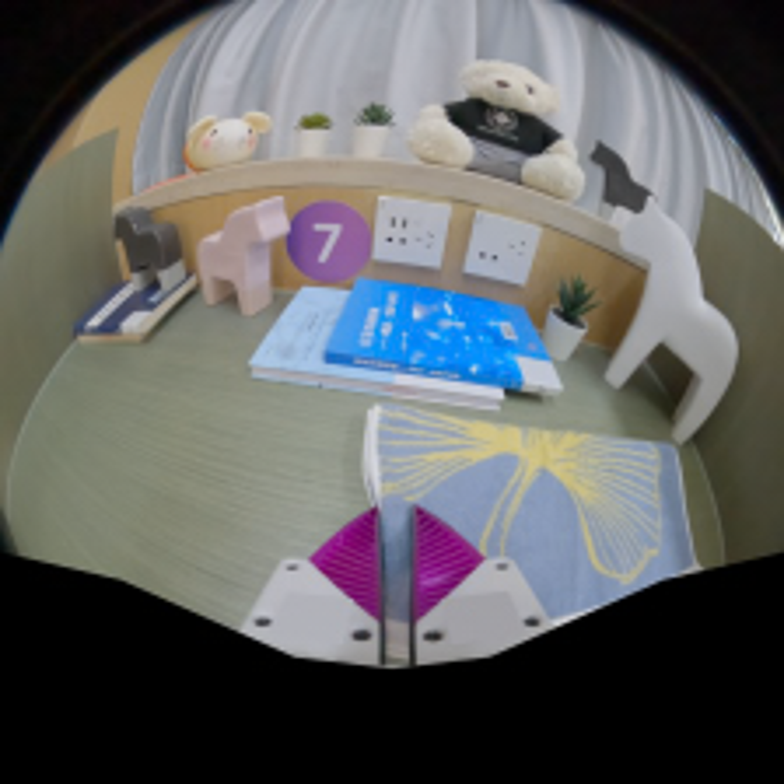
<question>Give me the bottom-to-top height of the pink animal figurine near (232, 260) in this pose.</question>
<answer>5.6 in</answer>
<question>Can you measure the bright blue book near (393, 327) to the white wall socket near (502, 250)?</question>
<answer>7.0 in</answer>
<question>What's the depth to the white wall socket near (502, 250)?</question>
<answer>13.4 in</answer>
